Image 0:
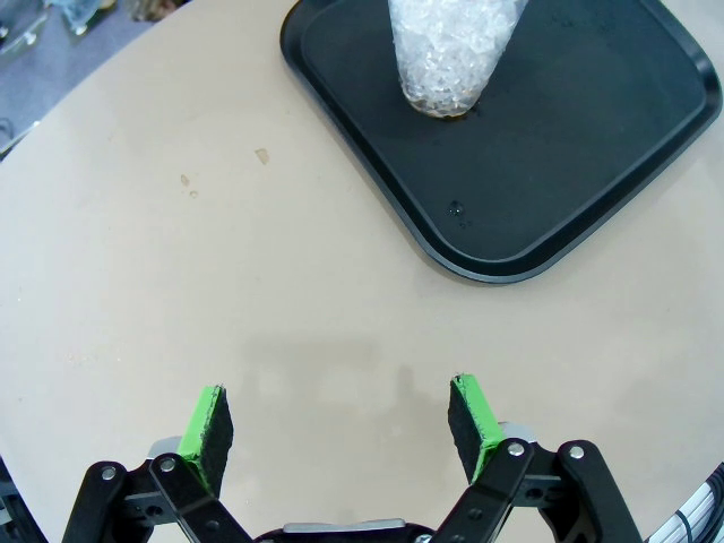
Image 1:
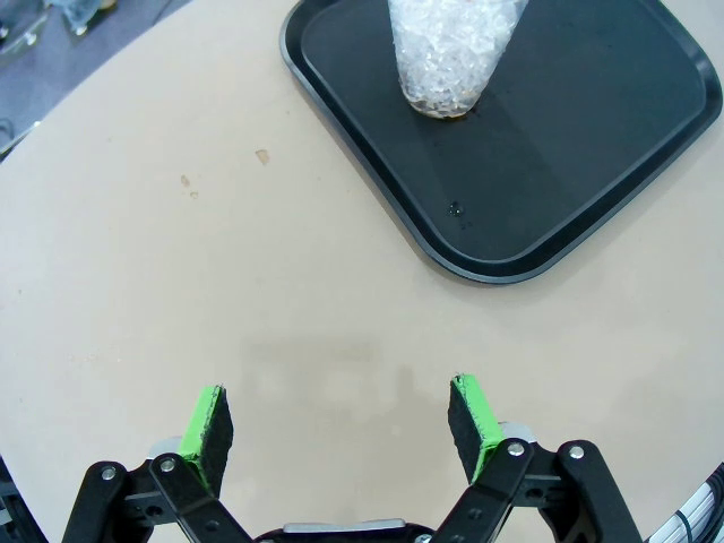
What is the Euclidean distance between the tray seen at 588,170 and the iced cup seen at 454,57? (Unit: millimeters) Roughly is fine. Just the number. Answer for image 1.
130

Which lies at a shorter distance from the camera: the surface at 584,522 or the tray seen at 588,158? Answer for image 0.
surface at 584,522

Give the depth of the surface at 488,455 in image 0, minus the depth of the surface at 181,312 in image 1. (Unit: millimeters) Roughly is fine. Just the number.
-159

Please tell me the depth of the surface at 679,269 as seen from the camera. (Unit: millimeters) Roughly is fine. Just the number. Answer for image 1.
232

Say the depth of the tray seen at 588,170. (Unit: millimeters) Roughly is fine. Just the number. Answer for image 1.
240

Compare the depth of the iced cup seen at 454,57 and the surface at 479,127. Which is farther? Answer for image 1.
surface at 479,127

